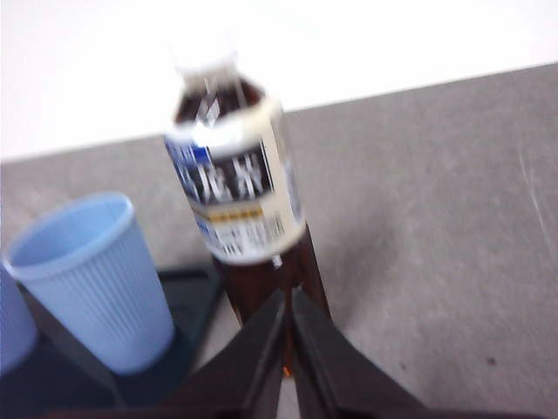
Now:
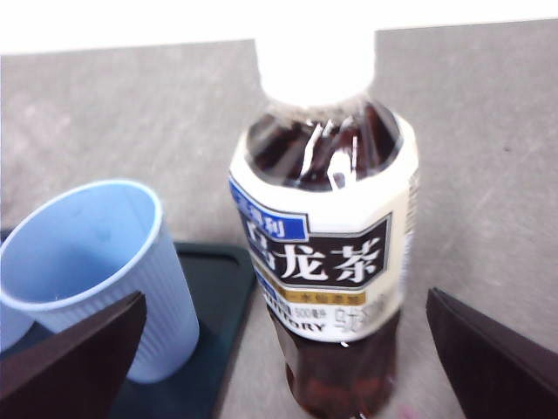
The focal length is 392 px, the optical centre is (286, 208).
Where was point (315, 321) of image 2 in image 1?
[235, 241]
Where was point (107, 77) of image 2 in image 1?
[102, 164]
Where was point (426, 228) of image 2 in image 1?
[363, 231]
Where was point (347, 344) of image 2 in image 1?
[264, 264]
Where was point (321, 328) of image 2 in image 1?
[240, 248]
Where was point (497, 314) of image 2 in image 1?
[418, 281]
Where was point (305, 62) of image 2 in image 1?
[193, 53]
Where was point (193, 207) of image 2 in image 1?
[171, 244]
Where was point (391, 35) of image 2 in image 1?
[336, 106]
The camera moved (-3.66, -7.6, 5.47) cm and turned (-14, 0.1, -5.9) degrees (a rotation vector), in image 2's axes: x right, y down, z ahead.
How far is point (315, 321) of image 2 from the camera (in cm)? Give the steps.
Same point in image 1: (235, 241)
Lens distortion: small
With the camera's turn undone = (235, 241) rotated by (14, -0.1, 5.9) degrees = (236, 139)
Parallax in y = 139 - 321 = -182 px
Pixels from centre = 139 - 208 = -69 px
Depth = (focal length * move down - pixels from centre * move ahead) / parallax = (392 * (-7.6) - (-69) * 5.47) / (-182) = (-2979.2 - (-377.43)) / (-182) = -2601.77 / (-182) = 14.3 cm
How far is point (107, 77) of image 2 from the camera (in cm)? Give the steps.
Same point in image 1: (102, 164)
Lens distortion: small
With the camera's turn undone = (102, 164) rotated by (14, -0.1, 5.9) degrees = (100, 42)
Parallax in y = 42 - 77 = -35 px
Pixels from centre = 42 - 208 = -166 px
Depth = (focal length * move down - pixels from centre * move ahead) / parallax = (392 * (-7.6) - (-166) * 5.47) / (-35) = (-2979.2 - (-908.02)) / (-35) = -2071.18 / (-35) = 59.2 cm
